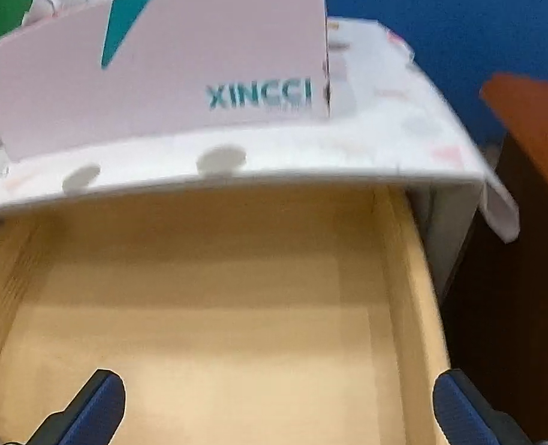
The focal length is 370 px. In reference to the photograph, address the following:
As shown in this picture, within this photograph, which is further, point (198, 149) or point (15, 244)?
point (15, 244)

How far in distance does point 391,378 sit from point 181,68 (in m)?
0.29

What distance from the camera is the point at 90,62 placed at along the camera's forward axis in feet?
0.80

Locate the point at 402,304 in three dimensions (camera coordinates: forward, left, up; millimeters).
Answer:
(272, -102, -63)

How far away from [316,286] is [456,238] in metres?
0.13

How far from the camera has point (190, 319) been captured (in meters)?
0.32

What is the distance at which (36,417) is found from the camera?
0.25 metres

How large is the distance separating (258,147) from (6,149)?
262 mm

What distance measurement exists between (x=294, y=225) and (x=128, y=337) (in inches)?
7.90

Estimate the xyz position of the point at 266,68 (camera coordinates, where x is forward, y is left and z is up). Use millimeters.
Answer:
(249, 5, 111)

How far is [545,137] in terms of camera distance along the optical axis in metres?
0.21

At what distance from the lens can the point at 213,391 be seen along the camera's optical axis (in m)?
0.27

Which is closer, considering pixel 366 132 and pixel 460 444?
pixel 460 444

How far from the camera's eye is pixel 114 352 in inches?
11.82

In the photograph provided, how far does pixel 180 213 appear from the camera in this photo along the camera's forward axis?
0.41 m

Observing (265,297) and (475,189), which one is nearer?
(475,189)

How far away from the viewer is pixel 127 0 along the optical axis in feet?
0.69
